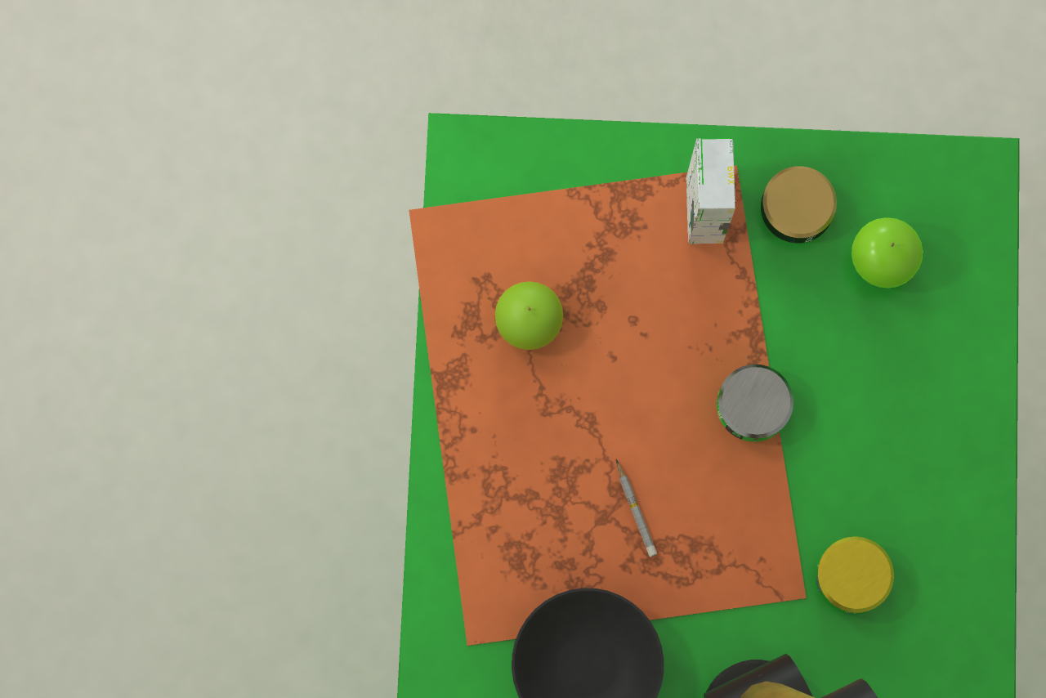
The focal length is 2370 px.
Question: I need the actual distance from the pencil near [636, 512] to the can near [798, 204], not the on-screen one. Give it in meters.
Answer: Roughly 0.40 m in a straight line.

Question: What distance is the pencil near [636, 512] from the camera at? Give it in meters.
Answer: Estimated at 2.68 m.

Question: Compare the depth of point [710, 115] and the can near [798, 204]. Which is farther?
Answer: Point [710, 115] is the more distant one.

Question: Can you tell how far point [916, 397] is from the camera? Give it in meters.
Answer: Depth: 2.71 m.

Question: Order point [440, 244] and point [1033, 679] by distance to the camera: which is closest?
Answer: point [440, 244]

Question: How far does the camera sit from the box near [710, 190]? Give it in meters.
Answer: The camera is 2.58 m from the box near [710, 190].

Question: How far into the scene is point [422, 625], counting from the camera? Give it in meters.
Answer: Its depth is about 2.67 m.

